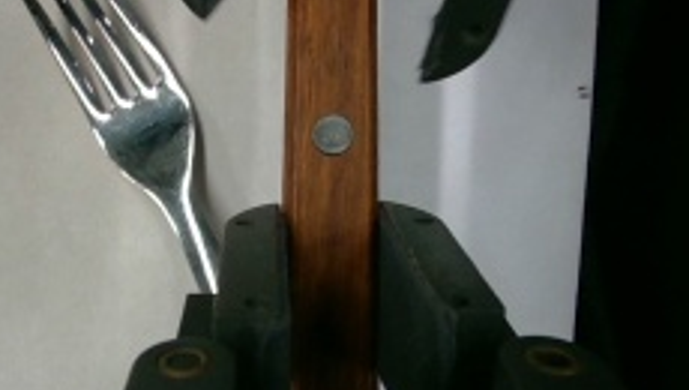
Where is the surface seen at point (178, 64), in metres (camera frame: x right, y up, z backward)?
(-0.040, 0.031, -0.154)

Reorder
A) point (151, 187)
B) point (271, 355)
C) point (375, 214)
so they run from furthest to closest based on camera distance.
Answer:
point (151, 187) > point (375, 214) > point (271, 355)

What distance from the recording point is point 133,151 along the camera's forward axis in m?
0.15

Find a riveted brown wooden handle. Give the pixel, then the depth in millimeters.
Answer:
(331, 79), 85 millimeters

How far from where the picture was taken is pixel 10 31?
153 mm

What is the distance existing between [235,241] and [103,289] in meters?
0.08

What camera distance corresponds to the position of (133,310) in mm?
152

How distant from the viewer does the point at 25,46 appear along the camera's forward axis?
6.04 inches

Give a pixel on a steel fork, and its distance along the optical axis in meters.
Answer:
(136, 124), 0.150 meters

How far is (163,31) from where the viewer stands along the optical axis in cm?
15.4

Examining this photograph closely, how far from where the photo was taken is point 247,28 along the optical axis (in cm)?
15.4

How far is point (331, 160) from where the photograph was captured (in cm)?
8.6

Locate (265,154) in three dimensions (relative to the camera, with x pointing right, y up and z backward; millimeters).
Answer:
(-19, 10, -153)

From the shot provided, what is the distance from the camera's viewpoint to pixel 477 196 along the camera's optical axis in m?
0.15

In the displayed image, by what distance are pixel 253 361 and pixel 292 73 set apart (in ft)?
0.12

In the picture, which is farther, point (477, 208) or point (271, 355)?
point (477, 208)

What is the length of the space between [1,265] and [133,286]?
34 mm

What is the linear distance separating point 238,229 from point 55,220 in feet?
0.28

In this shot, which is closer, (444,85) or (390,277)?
(390,277)
